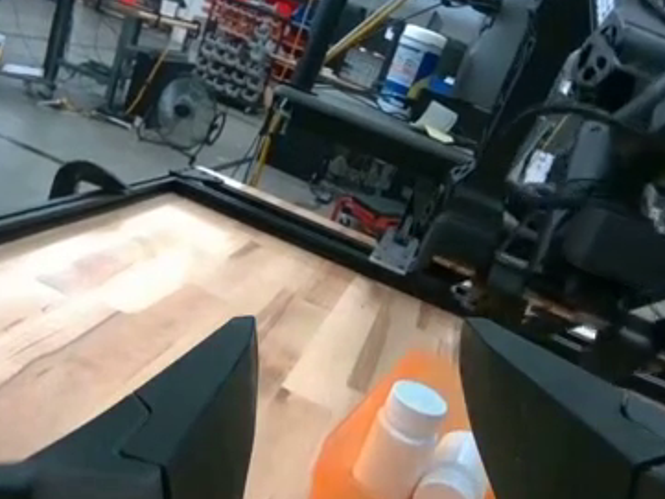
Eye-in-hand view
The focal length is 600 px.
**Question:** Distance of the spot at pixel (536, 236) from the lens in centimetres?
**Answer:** ~38.1 cm.

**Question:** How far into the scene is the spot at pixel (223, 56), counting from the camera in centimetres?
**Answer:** ~413.3 cm.

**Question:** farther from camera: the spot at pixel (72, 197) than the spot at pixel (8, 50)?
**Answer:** No.

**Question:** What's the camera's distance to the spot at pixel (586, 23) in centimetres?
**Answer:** ~59.8 cm.

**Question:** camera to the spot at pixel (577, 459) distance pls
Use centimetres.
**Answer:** ~7.0 cm.

